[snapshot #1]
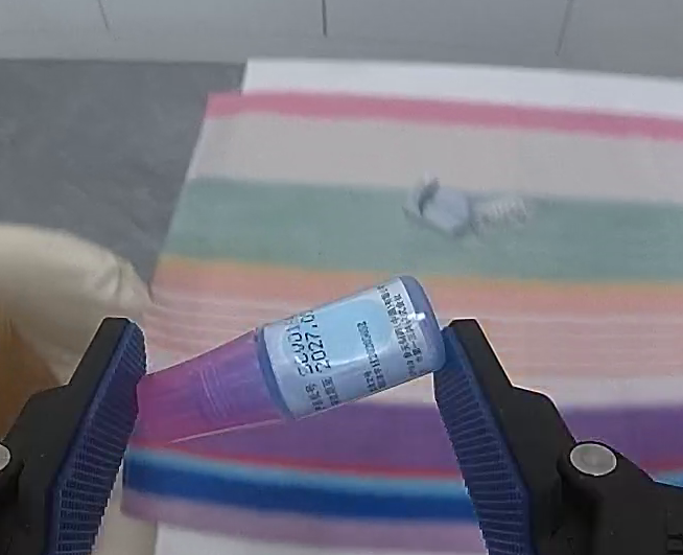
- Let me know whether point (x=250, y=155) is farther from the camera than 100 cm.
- No
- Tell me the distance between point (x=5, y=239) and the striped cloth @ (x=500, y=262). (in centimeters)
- 39.1 cm
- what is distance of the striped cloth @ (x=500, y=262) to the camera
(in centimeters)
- 51.7 cm
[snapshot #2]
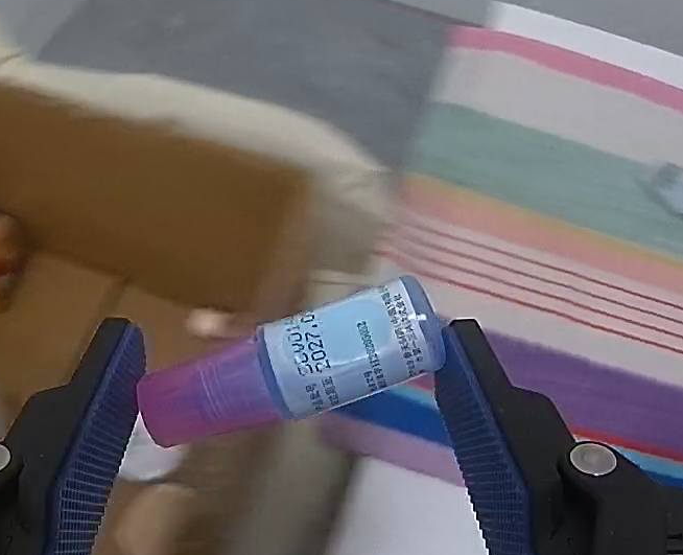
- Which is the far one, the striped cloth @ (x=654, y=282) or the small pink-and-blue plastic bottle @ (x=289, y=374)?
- The striped cloth
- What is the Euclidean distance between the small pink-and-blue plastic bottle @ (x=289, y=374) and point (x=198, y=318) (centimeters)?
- 36.2 cm
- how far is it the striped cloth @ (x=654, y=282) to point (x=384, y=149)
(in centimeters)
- 66.9 cm
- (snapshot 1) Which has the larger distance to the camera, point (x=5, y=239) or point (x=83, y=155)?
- Point (x=83, y=155)
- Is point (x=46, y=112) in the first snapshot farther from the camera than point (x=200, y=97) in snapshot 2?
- Yes
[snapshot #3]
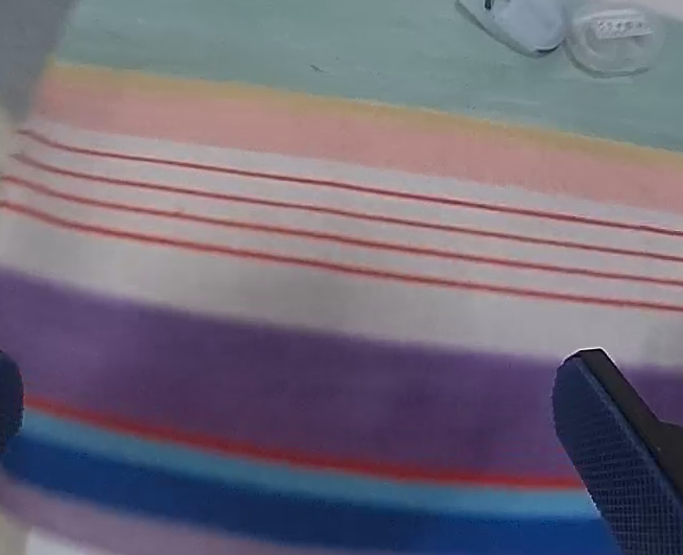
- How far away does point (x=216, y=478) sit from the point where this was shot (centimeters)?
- 24.6 cm
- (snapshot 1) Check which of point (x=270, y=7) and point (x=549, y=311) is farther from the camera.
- Point (x=270, y=7)
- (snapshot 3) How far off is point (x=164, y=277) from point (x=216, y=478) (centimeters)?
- 8.5 cm
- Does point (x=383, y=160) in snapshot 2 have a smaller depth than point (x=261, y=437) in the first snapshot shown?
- No
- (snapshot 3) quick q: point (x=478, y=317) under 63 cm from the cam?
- Yes
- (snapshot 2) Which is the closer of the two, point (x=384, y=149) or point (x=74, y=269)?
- Point (x=74, y=269)
